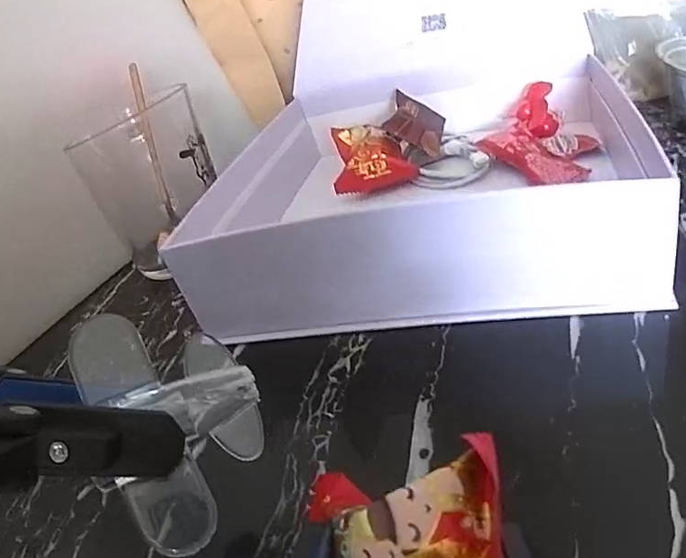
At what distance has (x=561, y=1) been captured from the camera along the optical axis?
0.365 m

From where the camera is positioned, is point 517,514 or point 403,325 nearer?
point 517,514

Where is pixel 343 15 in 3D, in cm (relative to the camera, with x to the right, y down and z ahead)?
(-0.5, -22.3, 43.4)

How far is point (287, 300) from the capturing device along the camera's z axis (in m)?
0.251

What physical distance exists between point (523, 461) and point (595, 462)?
0.079ft

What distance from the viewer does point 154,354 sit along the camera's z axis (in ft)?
0.961

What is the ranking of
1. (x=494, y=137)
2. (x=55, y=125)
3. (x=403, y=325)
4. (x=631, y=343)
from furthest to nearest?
(x=55, y=125), (x=494, y=137), (x=403, y=325), (x=631, y=343)

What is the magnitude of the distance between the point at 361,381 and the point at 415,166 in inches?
6.52

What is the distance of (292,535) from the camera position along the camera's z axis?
172 mm

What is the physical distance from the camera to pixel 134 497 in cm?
14.6

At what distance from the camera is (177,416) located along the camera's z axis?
0.518ft

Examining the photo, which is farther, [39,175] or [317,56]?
[317,56]

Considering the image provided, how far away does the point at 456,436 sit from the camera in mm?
186

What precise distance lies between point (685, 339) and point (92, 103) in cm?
41.4

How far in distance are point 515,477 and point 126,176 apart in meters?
0.269

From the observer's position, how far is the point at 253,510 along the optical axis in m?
0.186

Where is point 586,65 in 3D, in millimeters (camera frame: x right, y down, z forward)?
(166, -160, 353)
